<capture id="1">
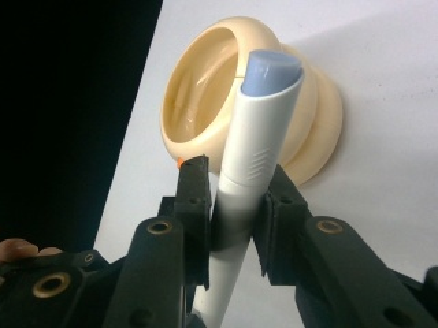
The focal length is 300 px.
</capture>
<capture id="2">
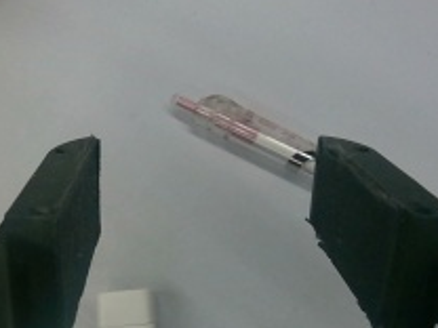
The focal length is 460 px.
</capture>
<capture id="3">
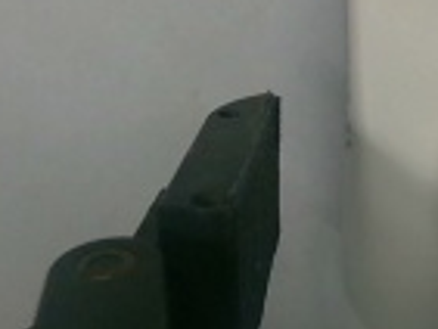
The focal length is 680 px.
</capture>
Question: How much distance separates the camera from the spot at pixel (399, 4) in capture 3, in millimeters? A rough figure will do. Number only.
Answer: 97

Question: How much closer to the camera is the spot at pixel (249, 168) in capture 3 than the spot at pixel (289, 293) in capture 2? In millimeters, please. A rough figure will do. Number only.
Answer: 92

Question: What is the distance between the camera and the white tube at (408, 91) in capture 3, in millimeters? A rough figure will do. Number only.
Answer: 96

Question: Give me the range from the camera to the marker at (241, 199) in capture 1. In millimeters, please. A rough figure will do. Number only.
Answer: 84

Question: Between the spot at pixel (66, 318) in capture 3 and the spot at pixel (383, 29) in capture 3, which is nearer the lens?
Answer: spot at pixel (66, 318) in capture 3

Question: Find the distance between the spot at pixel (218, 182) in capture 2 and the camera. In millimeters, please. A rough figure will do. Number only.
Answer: 186

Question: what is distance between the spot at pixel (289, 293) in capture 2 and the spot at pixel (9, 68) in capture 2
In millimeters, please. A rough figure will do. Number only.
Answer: 153

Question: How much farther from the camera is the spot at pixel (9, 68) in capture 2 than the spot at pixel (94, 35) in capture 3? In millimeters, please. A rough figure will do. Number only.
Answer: 44

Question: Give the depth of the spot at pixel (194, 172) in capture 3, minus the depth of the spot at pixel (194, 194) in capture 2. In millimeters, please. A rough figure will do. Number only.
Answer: -102

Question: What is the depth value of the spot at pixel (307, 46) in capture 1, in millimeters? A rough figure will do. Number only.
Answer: 256

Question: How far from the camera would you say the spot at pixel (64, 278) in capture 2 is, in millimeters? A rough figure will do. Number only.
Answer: 70

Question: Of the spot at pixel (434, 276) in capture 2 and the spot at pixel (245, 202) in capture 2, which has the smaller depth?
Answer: spot at pixel (434, 276) in capture 2

